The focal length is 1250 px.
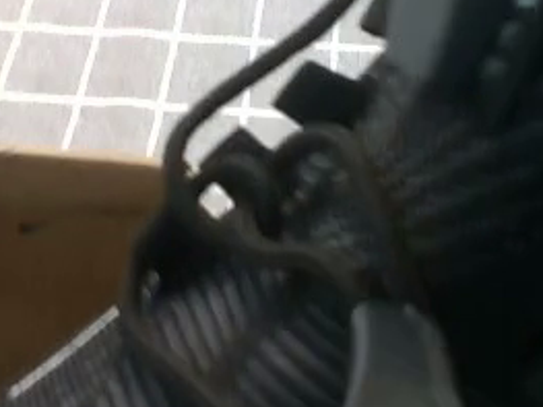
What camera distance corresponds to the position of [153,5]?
2.030 ft

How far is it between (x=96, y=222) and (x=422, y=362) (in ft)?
0.977

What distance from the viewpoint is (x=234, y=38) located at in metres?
0.603

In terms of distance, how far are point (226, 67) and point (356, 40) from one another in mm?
65

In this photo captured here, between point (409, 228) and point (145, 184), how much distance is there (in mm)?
217

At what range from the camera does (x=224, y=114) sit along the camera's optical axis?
0.569 m

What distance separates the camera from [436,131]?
16.4cm

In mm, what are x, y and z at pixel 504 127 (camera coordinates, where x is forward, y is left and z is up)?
(158, -29, 10)

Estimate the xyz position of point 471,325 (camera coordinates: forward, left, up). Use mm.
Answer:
(167, -26, -16)

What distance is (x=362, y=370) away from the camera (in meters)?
0.099

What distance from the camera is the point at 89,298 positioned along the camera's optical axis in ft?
1.373

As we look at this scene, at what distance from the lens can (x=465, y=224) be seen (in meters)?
0.162

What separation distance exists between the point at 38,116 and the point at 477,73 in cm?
43.2

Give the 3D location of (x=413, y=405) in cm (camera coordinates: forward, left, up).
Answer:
(9.3, -1.0, -1.5)

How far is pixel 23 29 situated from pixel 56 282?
0.229 metres

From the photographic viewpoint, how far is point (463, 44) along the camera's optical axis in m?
0.157

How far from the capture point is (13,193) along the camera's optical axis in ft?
1.265
